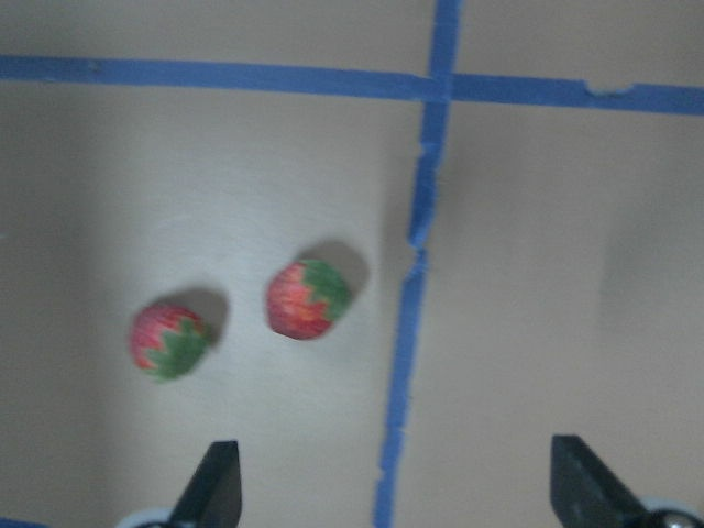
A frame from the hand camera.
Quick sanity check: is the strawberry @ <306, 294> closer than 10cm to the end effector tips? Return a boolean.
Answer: true
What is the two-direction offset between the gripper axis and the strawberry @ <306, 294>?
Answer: 3.0cm to the left; 4.4cm up
